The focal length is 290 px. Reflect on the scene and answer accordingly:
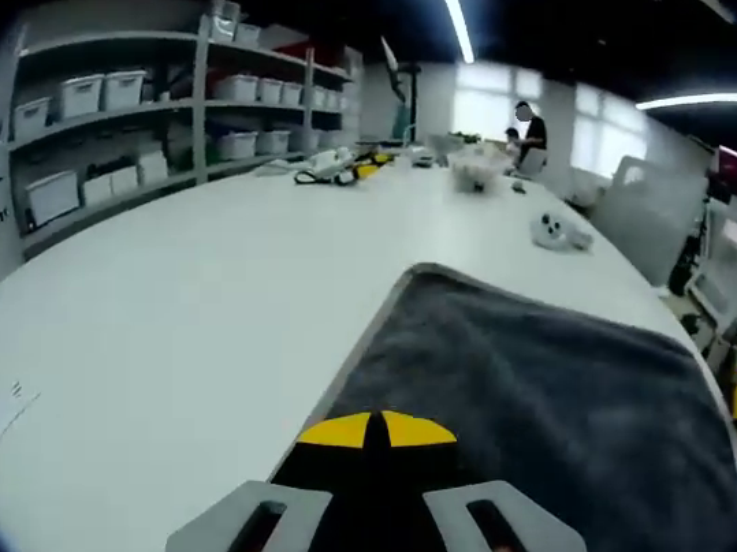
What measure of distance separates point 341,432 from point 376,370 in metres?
0.078

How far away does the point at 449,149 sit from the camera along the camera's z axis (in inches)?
94.02

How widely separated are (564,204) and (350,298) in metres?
0.908

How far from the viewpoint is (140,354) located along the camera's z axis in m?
0.163

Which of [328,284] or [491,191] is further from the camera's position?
[491,191]

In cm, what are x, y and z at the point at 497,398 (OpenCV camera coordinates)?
(7.2, 6.8, 14.1)

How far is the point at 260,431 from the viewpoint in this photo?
5.00 inches

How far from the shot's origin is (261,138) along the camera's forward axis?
2.631 metres

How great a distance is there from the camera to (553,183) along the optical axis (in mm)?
4256

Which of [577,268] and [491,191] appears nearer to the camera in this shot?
[577,268]

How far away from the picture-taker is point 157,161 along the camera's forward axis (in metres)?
1.681

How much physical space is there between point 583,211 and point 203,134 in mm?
5350

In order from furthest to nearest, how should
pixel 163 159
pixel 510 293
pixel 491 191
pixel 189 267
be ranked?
pixel 163 159 > pixel 491 191 > pixel 189 267 > pixel 510 293

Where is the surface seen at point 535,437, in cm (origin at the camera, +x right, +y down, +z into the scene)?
(8.5, 8.2, 11.3)

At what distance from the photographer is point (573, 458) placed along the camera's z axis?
97 millimetres

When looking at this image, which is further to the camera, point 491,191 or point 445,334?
point 491,191

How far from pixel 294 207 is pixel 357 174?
0.214m

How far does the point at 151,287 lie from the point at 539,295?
40.8 centimetres

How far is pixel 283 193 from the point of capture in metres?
0.649

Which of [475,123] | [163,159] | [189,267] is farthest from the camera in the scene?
[475,123]

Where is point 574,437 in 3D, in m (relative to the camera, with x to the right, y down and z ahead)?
(0.110, 0.085, 0.107)

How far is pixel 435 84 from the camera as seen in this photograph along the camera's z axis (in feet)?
13.963

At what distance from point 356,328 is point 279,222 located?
29.3 centimetres
